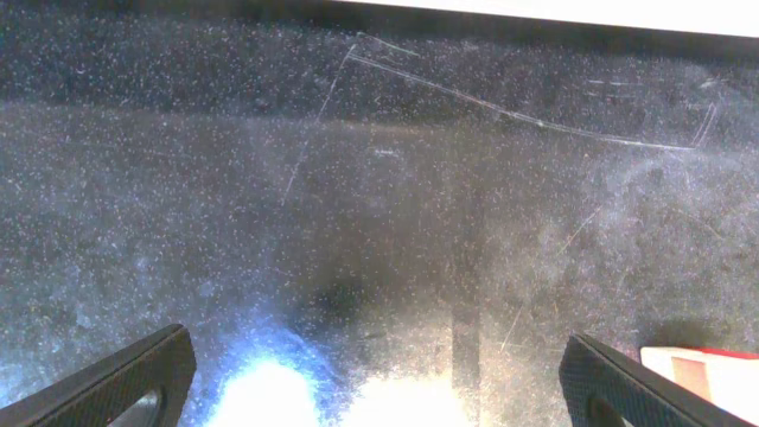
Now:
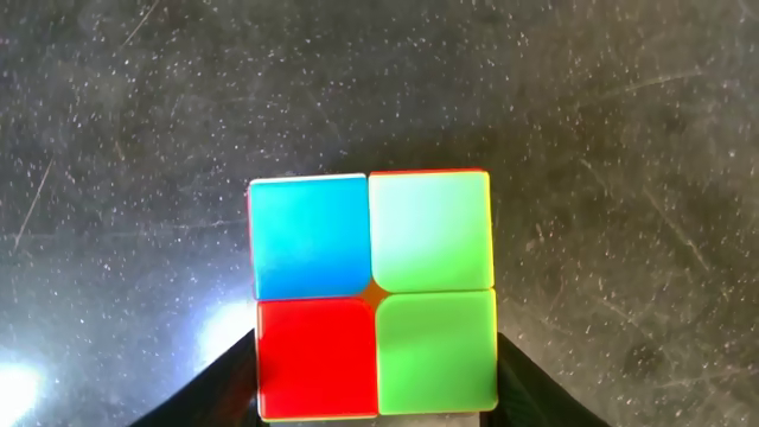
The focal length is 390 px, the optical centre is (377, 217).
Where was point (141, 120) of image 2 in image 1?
[566, 292]
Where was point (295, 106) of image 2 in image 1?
[638, 296]
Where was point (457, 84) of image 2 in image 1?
[711, 297]
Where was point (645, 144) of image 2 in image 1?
out of view
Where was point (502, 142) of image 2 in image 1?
[733, 329]
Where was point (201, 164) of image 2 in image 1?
[594, 319]
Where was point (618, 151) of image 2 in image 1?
out of view
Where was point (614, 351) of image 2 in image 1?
out of view
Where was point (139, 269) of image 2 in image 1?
hidden
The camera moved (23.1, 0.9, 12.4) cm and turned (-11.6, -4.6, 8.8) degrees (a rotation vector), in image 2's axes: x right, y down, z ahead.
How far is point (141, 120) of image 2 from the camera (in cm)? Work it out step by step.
Match in image 1: (566, 292)
Lens distortion: small
With the camera's turn undone = (566, 292) rotated by (11.6, 4.6, -8.8) degrees = (608, 181)
Shift in x = 608 - 141 = 467 px
Pixels from centre = 608 - 377 = 231 px
Depth = (focal length * move right - pixels from centre * move ahead) / shift = (390 * 23.1 - 231 * 12.4) / 467 = (9009 - 2864.4) / 467 = 6144.6 / 467 = 13.2 cm
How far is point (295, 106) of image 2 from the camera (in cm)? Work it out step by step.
Match in image 1: (638, 296)
Lens distortion: small
With the camera's turn undone = (638, 296) rotated by (11.6, 4.6, -8.8) degrees = (686, 173)
Shift in x = 686 - 295 = 391 px
Pixels from centre = 686 - 377 = 309 px
Depth = (focal length * move right - pixels from centre * move ahead) / shift = (390 * 23.1 - 309 * 12.4) / 391 = (9009 - 3831.6) / 391 = 5177.4 / 391 = 13.2 cm
